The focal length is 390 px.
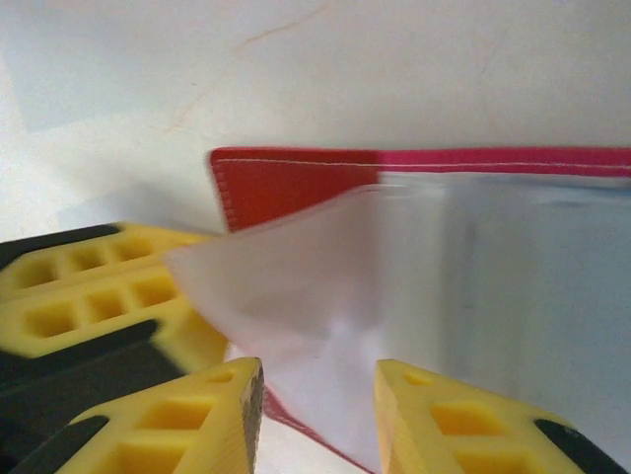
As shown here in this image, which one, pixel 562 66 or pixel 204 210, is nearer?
pixel 562 66

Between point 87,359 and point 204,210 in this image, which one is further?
point 204,210

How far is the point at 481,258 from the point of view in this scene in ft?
0.262

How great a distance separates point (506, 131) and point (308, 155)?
0.046m

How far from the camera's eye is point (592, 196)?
0.211 ft

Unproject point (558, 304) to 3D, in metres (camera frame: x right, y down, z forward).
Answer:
(0.047, 0.013, 0.074)

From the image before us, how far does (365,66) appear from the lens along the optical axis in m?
0.080

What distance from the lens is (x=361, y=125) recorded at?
86 mm

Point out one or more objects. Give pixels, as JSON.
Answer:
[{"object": "lifted clear sleeve", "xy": [394, 286]}]

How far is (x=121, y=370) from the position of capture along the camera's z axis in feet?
0.284

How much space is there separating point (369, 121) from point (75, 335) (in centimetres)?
8.2

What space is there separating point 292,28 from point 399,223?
0.050 metres

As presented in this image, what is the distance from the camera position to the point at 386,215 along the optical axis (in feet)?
0.295

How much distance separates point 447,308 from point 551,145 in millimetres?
41

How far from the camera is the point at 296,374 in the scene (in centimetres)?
13.3

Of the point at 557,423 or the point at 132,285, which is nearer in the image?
the point at 557,423

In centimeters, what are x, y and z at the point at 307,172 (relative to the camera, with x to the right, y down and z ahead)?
(-0.2, -1.7, 9.9)

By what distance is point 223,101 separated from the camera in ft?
0.354
